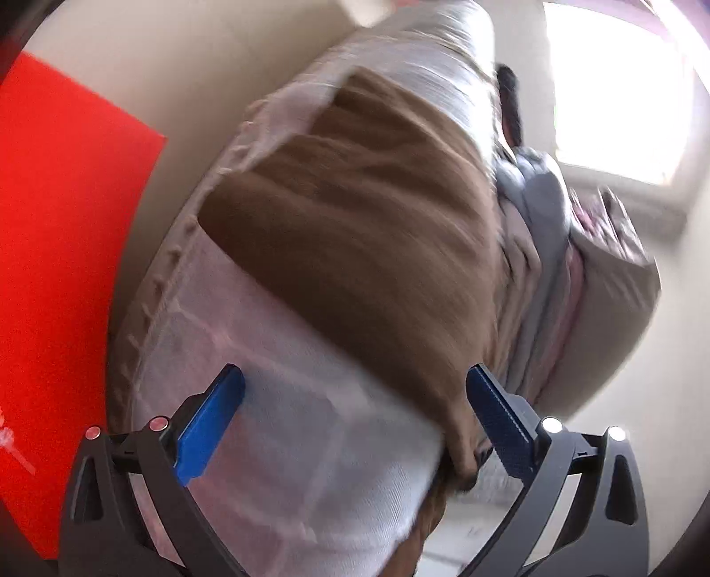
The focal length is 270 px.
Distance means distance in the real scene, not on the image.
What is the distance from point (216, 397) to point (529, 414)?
0.350ft

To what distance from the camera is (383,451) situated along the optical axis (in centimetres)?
9.0

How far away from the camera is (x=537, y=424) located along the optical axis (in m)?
0.063

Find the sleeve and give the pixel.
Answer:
(355, 231)

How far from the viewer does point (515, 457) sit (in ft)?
0.203

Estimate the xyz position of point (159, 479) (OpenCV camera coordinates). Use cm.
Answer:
(-4.6, 4.4, 3.9)

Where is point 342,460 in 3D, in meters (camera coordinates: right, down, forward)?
(-0.005, 0.066, 0.091)

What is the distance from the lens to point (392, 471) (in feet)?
0.287

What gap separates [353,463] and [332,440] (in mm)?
13

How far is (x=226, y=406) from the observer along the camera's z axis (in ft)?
0.294

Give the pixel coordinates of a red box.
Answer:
(58, 266)

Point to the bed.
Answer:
(275, 400)

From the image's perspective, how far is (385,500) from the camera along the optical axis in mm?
82

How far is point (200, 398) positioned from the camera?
0.254 feet

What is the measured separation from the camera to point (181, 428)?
0.201 feet

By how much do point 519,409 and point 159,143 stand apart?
183 millimetres
